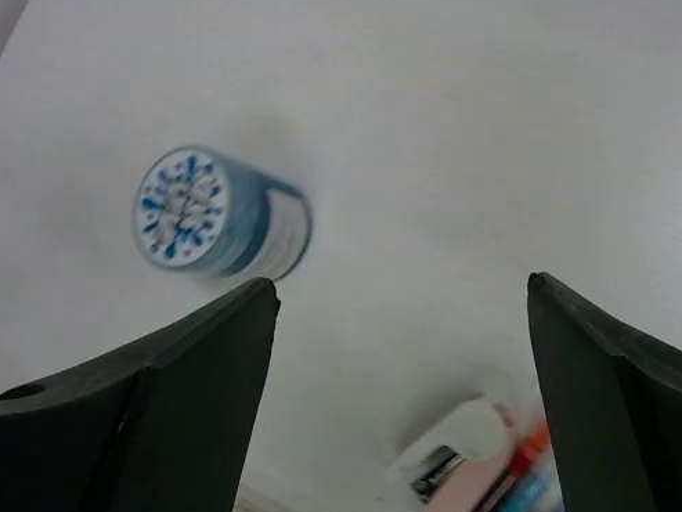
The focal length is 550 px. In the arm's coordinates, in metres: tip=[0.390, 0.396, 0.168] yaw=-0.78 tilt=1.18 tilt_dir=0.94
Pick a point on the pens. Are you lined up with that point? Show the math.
Pens: pixel (531, 489)
Spot straight below the gripper: (503, 323)
Error right in the image ≈ 0.009 m
Error up in the image ≈ -0.074 m
Image right, in the arm's axes = (cos(yaw), sin(yaw)) = (cos(-0.78), sin(-0.78)) = (0.711, -0.703)
Image up, in the arm's axes = (-sin(yaw), cos(yaw)) = (0.703, 0.711)
Move = error right × image right + error up × image up = 0.009 × (0.711, -0.703) + (-0.074) × (0.703, 0.711) = (-0.046, -0.059) m
New position = tip + move = (0.390, 0.396) + (-0.046, -0.059) = (0.344, 0.337) m
Distance to move = √((-0.046)² + (-0.059)²) = 0.075 m
Lined up (within 0.02 m)? 0.075 ≥ 0.02, so no
